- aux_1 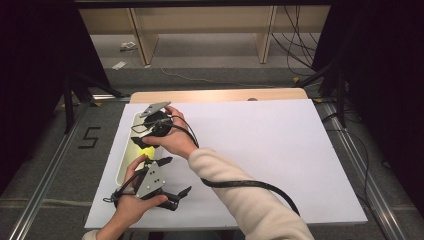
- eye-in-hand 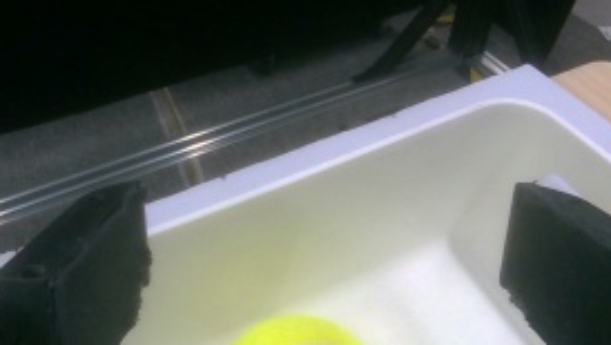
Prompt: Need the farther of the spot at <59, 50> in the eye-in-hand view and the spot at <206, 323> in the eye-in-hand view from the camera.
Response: spot at <59, 50> in the eye-in-hand view

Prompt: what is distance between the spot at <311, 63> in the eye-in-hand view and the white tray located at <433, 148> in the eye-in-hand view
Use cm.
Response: 131.3

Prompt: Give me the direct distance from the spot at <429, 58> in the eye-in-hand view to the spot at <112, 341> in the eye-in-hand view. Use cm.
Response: 151.7

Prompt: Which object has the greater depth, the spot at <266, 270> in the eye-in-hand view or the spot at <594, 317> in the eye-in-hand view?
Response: spot at <266, 270> in the eye-in-hand view

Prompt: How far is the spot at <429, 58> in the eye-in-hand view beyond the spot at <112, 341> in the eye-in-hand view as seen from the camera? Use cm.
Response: 141.5

